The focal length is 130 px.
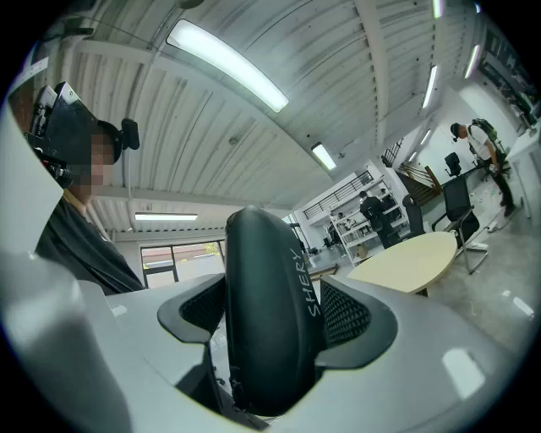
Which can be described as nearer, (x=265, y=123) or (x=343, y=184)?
(x=265, y=123)

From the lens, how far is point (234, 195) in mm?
3063

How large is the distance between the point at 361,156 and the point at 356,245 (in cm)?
286.5

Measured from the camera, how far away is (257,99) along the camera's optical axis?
1248 mm

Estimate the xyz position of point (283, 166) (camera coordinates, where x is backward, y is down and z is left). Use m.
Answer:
(-2.719, -1.087, -0.272)

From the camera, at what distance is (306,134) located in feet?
6.74

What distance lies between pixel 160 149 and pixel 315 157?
3003 mm

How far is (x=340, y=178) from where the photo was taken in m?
4.00

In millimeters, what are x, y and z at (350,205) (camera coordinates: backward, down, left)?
(-3853, -308, -2627)

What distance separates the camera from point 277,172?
286.3 centimetres

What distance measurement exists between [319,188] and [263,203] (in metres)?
2.11

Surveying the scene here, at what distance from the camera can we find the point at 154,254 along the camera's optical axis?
9.433ft

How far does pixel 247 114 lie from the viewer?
1392mm

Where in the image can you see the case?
[258,280]

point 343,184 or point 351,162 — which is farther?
point 343,184

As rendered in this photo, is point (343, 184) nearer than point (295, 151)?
No

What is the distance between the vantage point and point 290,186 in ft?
12.17

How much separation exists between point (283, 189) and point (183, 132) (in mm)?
2897
